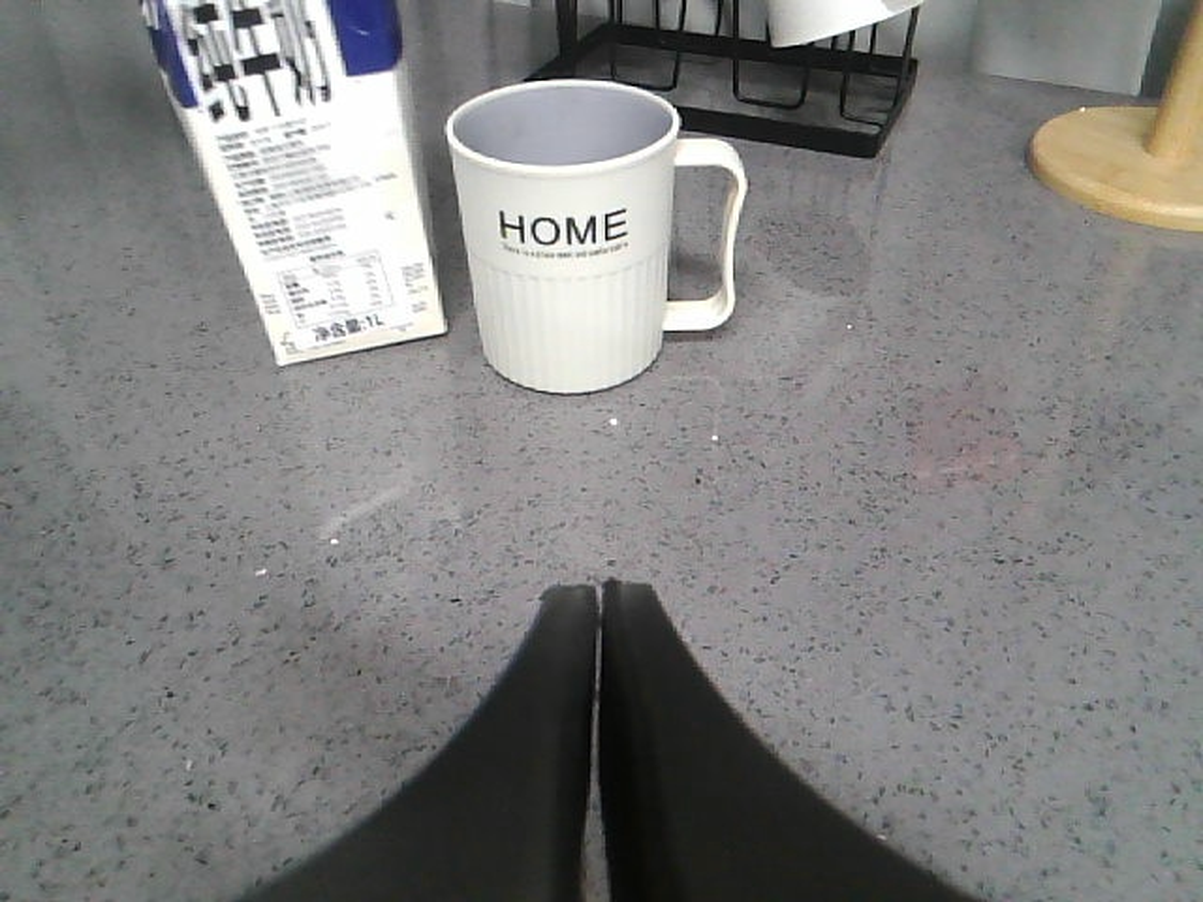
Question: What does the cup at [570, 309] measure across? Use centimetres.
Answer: 10.5 centimeters

